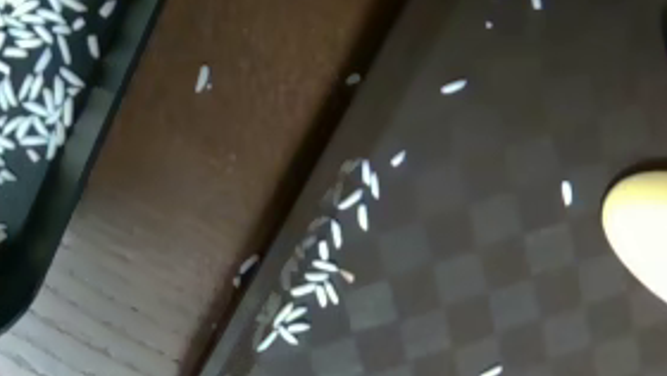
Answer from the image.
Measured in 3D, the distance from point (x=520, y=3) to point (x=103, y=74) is 10.2 cm.
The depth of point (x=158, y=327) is 19.4 cm.
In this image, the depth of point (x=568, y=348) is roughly 21.9 cm.
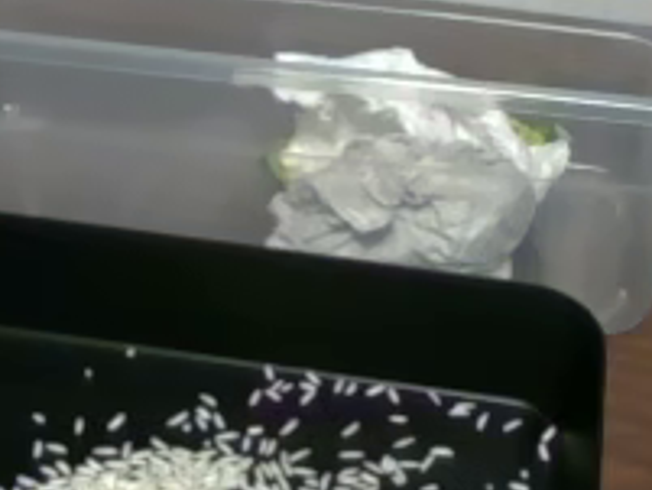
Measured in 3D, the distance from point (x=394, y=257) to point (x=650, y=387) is 9.6 cm.
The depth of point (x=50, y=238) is 35.1 cm.
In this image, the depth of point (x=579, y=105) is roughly 30.2 cm.
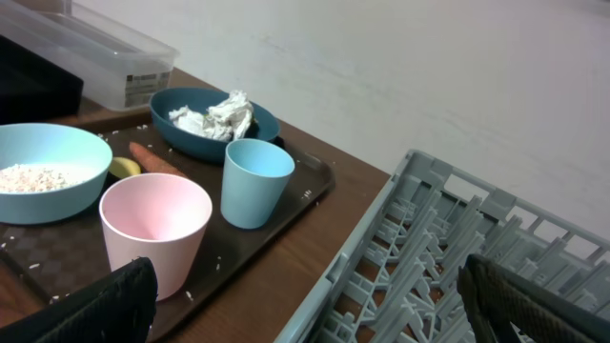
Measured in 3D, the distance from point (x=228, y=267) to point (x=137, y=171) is 16.7 cm.
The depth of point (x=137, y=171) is 36.5 cm.
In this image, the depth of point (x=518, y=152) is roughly 51.8 cm.
